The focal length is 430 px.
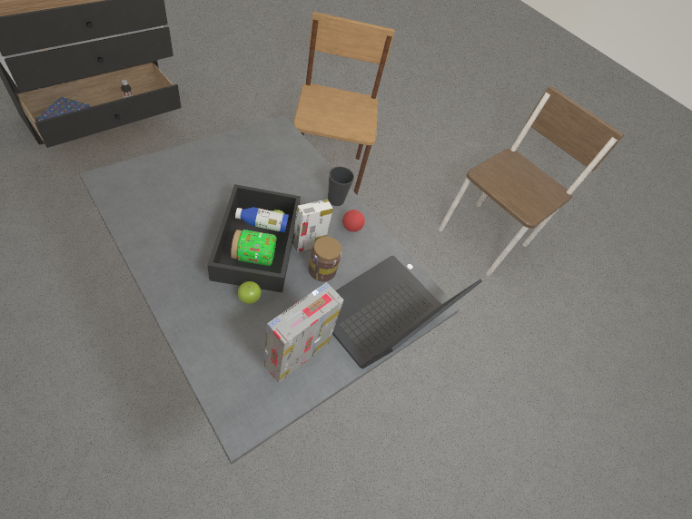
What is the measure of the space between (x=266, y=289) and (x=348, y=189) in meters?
0.41

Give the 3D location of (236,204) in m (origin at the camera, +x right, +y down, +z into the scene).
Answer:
(-0.336, -0.168, 1.316)

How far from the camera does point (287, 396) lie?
40.45 inches

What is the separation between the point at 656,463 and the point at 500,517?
0.84 meters

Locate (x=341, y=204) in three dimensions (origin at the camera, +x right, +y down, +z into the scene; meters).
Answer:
(-0.017, -0.180, 1.411)

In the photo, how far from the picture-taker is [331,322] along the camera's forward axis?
1.00 m

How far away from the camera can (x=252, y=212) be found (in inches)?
47.05

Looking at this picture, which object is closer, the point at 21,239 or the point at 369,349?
the point at 369,349

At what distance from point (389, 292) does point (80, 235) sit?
1718 millimetres

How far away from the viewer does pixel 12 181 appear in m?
2.25

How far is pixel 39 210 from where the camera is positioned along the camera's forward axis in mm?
2177

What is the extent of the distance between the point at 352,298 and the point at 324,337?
0.19 meters

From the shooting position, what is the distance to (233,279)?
1.15 m

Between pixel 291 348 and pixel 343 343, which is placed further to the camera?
pixel 343 343

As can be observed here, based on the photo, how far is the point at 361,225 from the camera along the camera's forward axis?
1325 mm

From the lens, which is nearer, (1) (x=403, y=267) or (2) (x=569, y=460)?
(1) (x=403, y=267)

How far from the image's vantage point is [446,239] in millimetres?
2557

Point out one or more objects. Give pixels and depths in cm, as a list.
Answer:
- box [301,331]: 87.9 cm
- bottle [263,219]: 119.9 cm
- jar [253,247]: 115.7 cm
